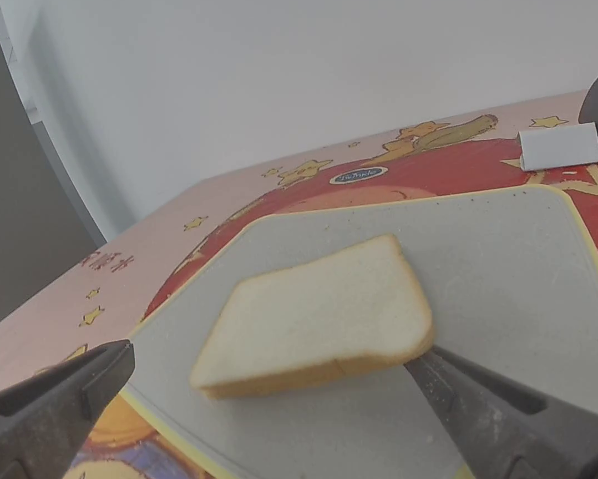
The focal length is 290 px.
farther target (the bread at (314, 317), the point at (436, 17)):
point at (436, 17)
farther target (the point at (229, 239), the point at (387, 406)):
point at (229, 239)
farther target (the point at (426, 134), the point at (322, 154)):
point at (322, 154)
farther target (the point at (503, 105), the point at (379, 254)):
point at (503, 105)
